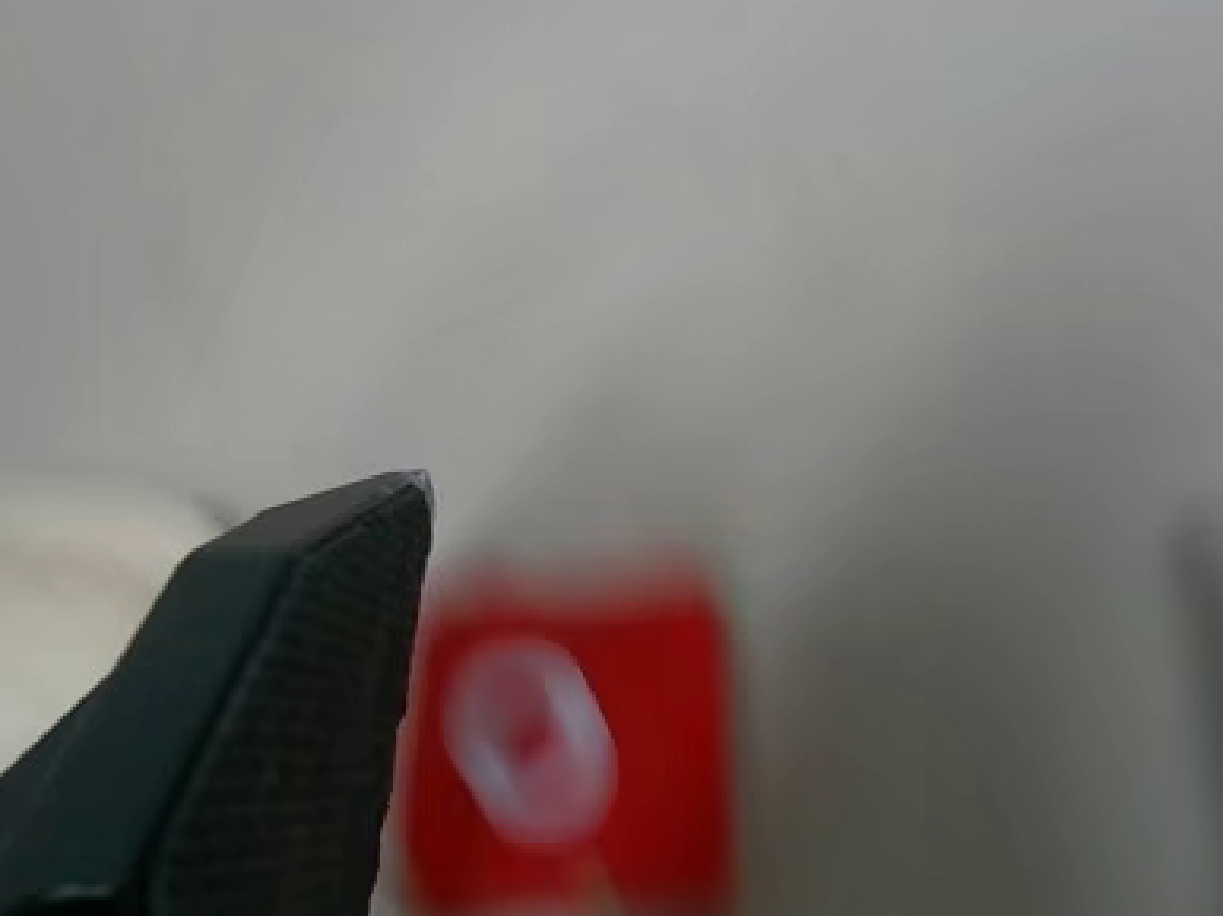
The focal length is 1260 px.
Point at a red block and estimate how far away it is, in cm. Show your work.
Location: (568, 702)
Edge pixels: (567, 584), (567, 904)
Apparent size = 904 - 584 = 320 px
Actual size: about 3.1 cm
Depth = focal length * actual size / apparent size = 1260 * 3.1 / 320 = 12.2 cm
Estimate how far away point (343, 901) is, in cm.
7.7
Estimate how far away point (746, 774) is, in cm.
11.7
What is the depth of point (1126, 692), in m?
0.12
